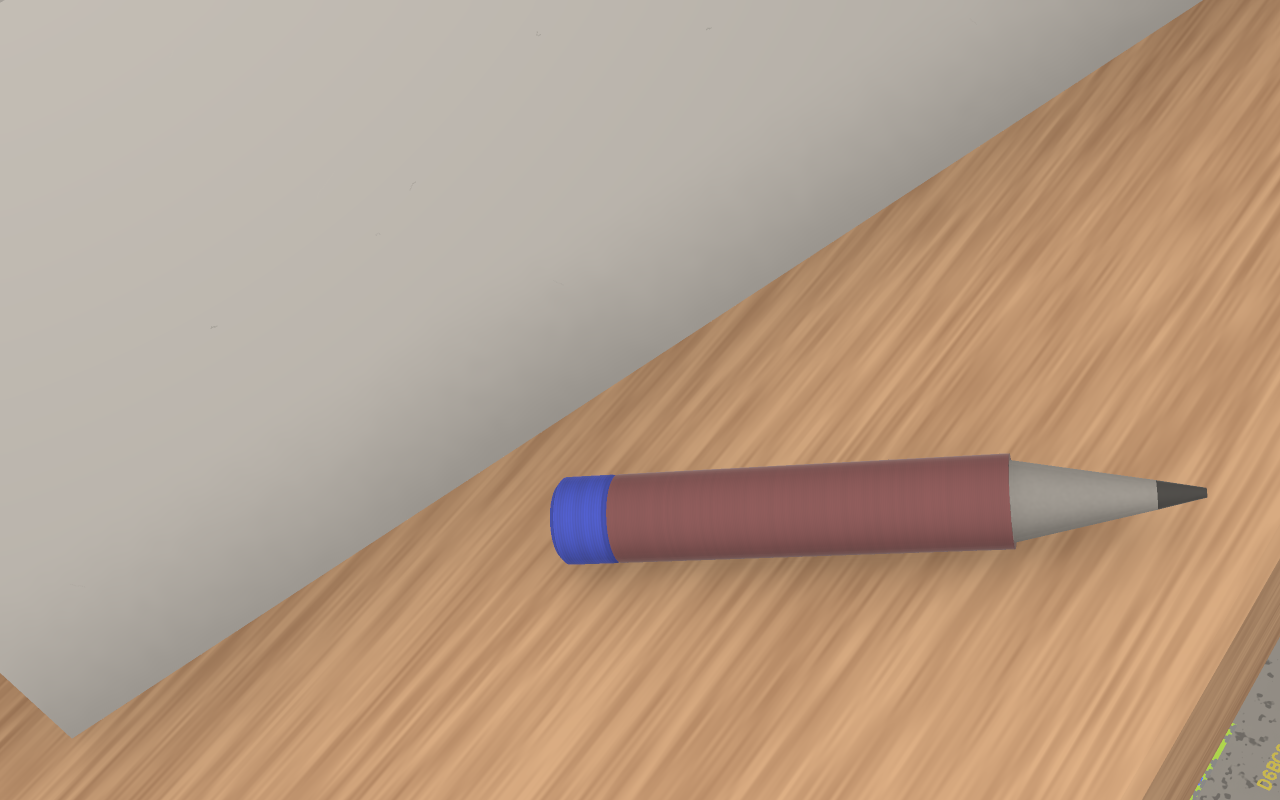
Prompt: Could you work out the distance between point (330,350) and point (891,510)? Measure in inches. Round it.
Response: 4 inches

Prompt: camera to point (891,510) distance pls
Measure in inches. Round it.
Response: 9 inches

Prompt: Please tell me whether the marker @ (840,508) or point (892,107) is farther from the camera.
Response: point (892,107)

Prompt: In this picture, how far from the camera is point (489,443)? Measure in inches. Round it.
Response: 11 inches

Prompt: Tell me how far into the scene point (405,71) sits, measured from the camera. Measure in inches. Round it.
Response: 9 inches

Prompt: Report the point-to-point distance between point (57,111) and the marker @ (840,508). Measure in inches. Round it.
Response: 5 inches

